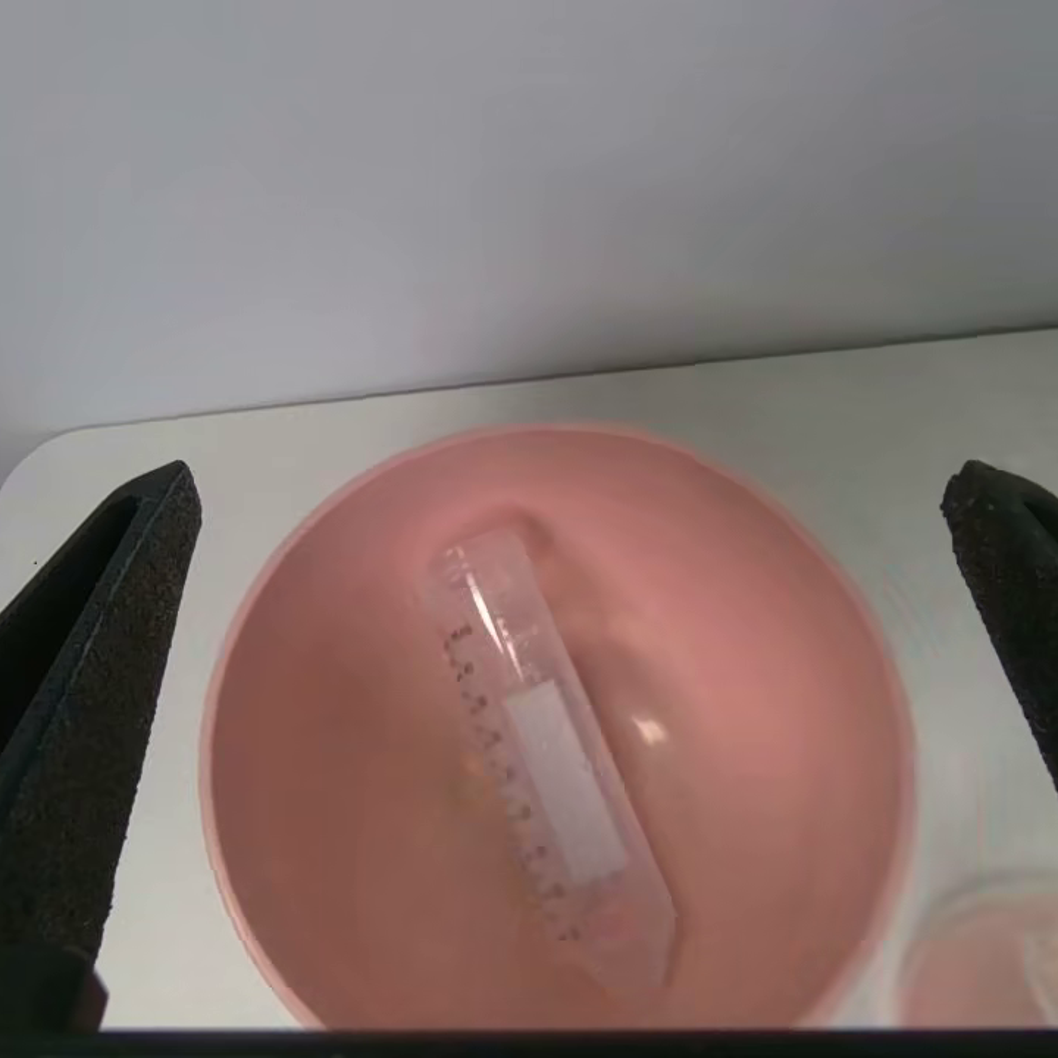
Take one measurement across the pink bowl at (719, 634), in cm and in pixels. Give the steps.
True size ≈ 14.9 cm
Edge pixels: (206, 727), (908, 727)
Apparent size = 908 − 206 = 702 px
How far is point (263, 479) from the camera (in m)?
0.316
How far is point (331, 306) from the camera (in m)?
0.282
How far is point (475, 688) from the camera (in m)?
0.245
